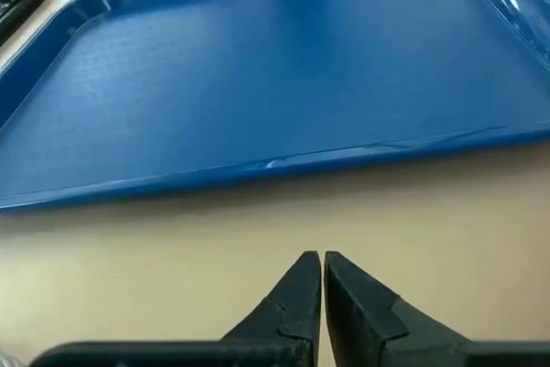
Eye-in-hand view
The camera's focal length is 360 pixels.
Query: If I'm the end effector, what's the offset to the bright blue rectangular tray seen at 160,95 from my fingertips in millimetres?
Result: left: 116 mm, up: 39 mm, forward: 211 mm
Query: From the tips of the fingers, how far is it to the fork seen at 0,366 in millimetres?
Result: 178 mm
